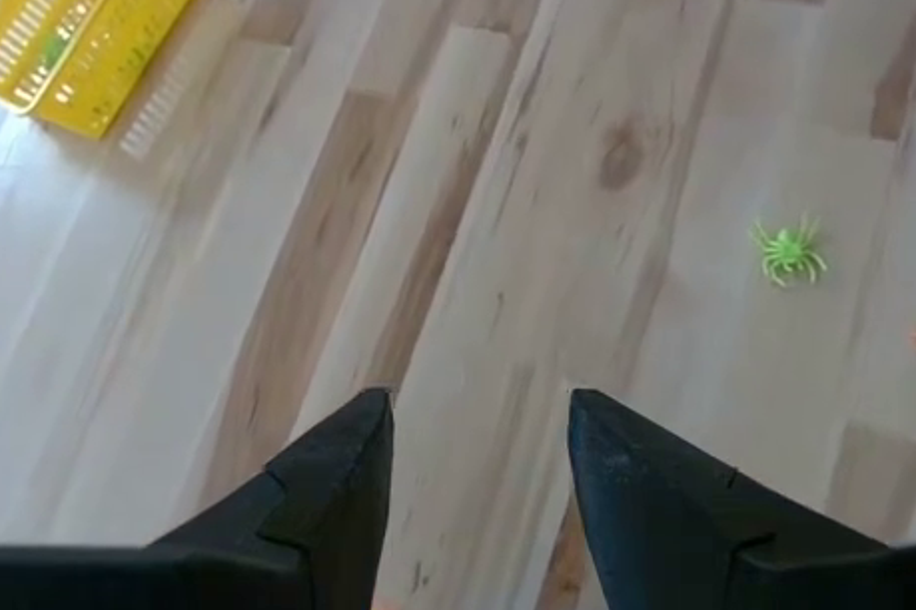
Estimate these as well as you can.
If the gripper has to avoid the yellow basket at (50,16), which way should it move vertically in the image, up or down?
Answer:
Down
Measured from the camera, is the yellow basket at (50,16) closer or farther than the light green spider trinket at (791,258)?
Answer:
Farther
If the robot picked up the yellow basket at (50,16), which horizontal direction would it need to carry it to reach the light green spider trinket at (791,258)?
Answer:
Right
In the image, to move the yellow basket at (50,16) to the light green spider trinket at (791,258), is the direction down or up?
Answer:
Down
